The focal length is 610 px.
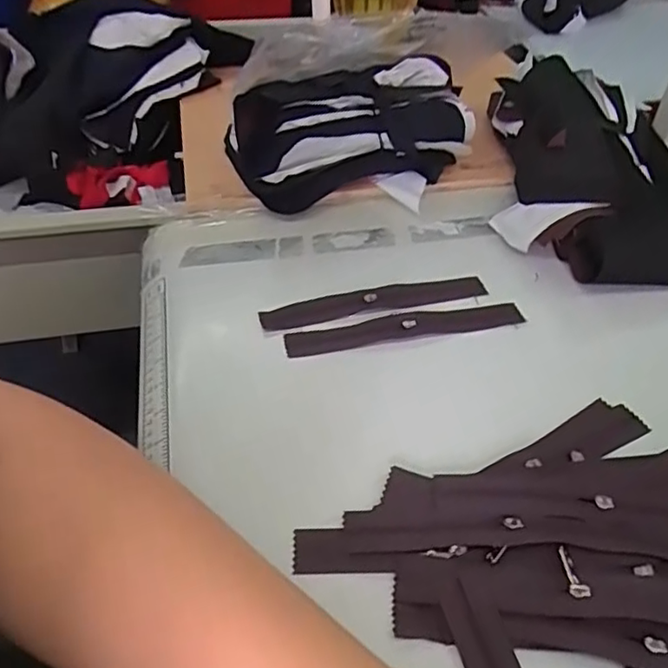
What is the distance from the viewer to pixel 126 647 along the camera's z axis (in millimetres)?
233

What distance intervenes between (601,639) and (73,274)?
0.546 metres

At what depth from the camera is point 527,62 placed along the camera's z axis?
0.661 m

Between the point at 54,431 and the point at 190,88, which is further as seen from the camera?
the point at 190,88

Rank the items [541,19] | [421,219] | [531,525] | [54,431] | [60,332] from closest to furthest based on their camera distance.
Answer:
[54,431]
[531,525]
[421,219]
[60,332]
[541,19]

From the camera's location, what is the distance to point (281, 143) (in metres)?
0.543

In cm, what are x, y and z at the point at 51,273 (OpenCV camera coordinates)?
(-28.2, -6.0, 60.7)

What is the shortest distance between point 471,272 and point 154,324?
0.878 ft

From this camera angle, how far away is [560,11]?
1.000m

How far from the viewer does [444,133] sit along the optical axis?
1.943ft

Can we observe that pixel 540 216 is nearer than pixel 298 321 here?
No

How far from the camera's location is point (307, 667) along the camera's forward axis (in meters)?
0.231

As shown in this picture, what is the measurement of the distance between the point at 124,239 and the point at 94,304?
9.7 centimetres

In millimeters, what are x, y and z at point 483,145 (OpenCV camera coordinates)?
(164, -207, 669)

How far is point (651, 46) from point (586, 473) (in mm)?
1020

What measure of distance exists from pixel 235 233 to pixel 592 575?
1.304 feet

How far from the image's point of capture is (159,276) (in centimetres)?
52.9

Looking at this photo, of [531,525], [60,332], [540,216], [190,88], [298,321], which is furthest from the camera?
[190,88]

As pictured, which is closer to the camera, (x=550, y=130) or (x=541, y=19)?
(x=550, y=130)

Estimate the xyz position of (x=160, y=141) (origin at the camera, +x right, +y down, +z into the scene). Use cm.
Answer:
(-22.4, -24.8, 78.5)

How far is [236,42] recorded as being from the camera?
822 millimetres

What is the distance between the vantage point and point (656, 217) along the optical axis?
1.647 ft

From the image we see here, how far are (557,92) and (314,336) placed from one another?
385 millimetres
